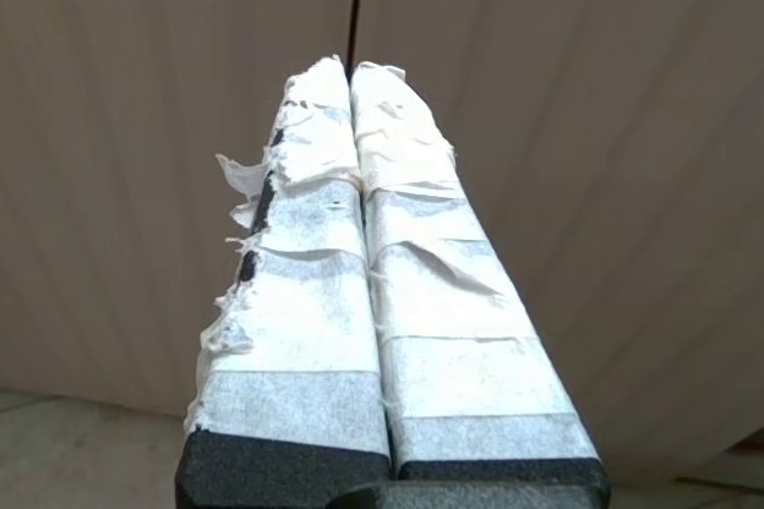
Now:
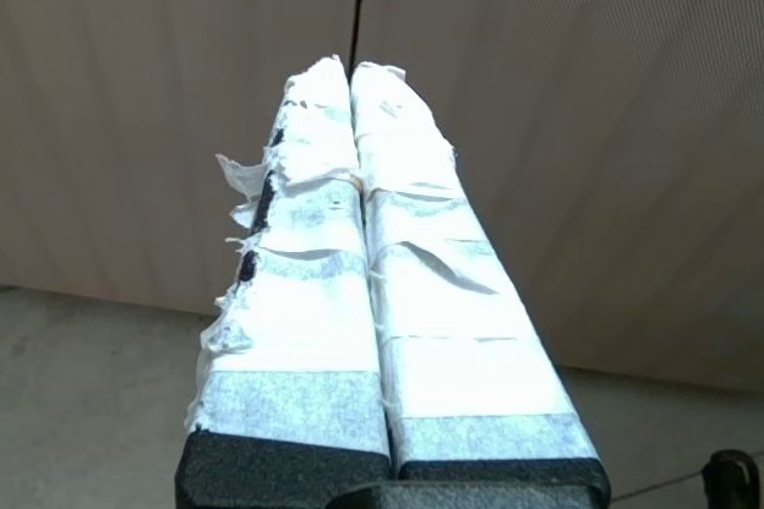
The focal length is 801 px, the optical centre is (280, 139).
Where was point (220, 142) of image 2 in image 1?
hidden
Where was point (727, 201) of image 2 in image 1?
[580, 382]
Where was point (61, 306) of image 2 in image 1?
[110, 409]
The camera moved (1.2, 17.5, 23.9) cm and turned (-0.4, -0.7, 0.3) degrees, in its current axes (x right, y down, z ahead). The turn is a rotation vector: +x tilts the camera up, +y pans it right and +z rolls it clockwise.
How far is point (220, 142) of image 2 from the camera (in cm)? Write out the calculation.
In image 1: hidden, so can't triangulate
Depth by eye ≈ 50.6 cm
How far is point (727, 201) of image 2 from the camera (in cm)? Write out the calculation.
In image 1: (580, 382)
Lens distortion: small
Corrected for the turn = (580, 382) rotated by (0.4, 0.7, -0.3) degrees = (592, 375)
Shift in y = 375 − 201 = 174 px
Pixels from centre = 375 − 139 = 236 px
Depth = (focal length × move down − pixels from centre × move ahead) / shift = (801 × 17.5 − 236 × 23.9) / 174 = (14017.5 − 5640.4) / 174 = 8377.1 / 174 = 48.1 cm
